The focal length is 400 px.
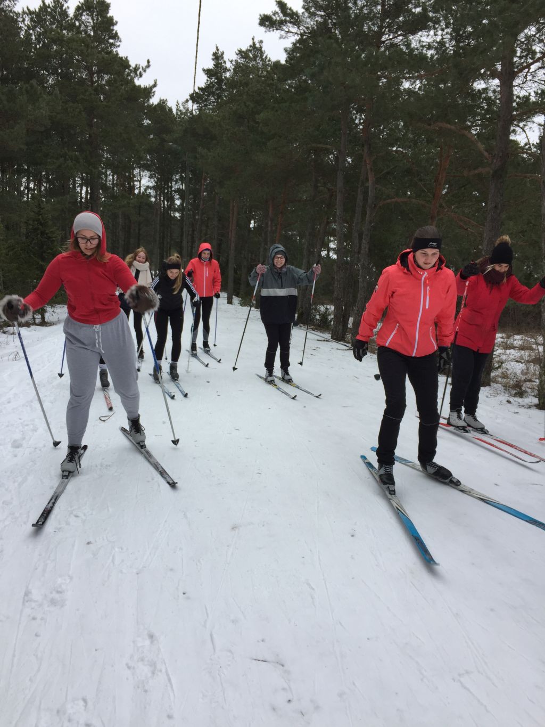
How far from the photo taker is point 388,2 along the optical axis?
35.6 feet

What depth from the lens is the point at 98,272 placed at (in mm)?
3350

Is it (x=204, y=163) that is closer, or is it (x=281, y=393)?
(x=281, y=393)

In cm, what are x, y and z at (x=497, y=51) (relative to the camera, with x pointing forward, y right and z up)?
(655, 368, 509)

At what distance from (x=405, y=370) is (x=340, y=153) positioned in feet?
39.5

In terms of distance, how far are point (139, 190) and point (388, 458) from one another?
128 feet

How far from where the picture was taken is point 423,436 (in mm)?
3705

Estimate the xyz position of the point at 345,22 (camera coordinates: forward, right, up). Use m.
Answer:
(10.82, 1.97, 9.19)

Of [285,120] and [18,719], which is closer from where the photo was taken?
[18,719]

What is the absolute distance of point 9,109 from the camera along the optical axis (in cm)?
1414

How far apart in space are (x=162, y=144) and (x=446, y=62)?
87.6ft

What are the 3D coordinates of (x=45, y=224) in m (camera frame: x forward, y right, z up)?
(13.59, -7.69, 4.71)

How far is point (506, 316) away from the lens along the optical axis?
23234 mm

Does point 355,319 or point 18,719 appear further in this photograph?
point 355,319

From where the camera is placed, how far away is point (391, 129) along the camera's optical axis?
12.2 metres

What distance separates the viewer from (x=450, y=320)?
3643 mm

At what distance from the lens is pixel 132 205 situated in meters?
20.6

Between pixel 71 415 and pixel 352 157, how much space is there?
15.8 metres

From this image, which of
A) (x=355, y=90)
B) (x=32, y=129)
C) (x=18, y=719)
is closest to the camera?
(x=18, y=719)

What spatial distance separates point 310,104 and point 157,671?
13.0 m

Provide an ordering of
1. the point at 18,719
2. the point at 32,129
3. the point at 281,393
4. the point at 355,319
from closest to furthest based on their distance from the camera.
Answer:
the point at 18,719, the point at 281,393, the point at 355,319, the point at 32,129

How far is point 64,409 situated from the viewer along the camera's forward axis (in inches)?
201

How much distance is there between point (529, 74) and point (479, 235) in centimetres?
524
